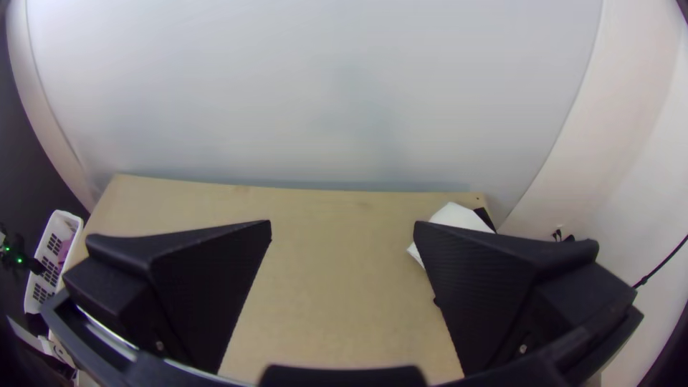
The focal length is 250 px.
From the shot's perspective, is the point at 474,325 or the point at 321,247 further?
the point at 321,247

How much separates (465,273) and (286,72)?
18.19 inches

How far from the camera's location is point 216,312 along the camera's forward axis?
62 mm

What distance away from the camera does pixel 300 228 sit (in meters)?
0.510

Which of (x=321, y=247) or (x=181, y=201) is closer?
(x=321, y=247)

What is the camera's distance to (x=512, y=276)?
4.7 cm

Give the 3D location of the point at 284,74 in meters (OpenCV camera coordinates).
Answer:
(-0.117, -0.175, 0.450)

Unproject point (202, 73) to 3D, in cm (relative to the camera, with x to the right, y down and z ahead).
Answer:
(-30.2, -19.3, 43.5)

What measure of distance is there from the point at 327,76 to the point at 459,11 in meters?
0.287

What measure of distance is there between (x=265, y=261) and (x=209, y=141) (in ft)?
1.097

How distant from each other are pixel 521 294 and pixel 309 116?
50.9 cm

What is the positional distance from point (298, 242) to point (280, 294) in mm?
118

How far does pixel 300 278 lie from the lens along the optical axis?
16.88 inches

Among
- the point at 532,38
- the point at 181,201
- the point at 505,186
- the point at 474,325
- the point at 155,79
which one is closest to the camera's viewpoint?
the point at 474,325

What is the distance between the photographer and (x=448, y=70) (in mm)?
440

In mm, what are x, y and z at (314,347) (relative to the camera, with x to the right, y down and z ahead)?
(-50, 311, 330)

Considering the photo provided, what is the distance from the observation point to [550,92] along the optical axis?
44.6 centimetres

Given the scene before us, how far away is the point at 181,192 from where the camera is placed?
22.52 inches

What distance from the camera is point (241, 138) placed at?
0.556m

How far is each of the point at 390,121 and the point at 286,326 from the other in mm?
463

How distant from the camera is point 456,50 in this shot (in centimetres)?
40.8

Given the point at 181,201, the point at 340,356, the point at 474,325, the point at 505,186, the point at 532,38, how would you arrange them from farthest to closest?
the point at 505,186
the point at 181,201
the point at 532,38
the point at 340,356
the point at 474,325

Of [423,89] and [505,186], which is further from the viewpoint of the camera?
[505,186]
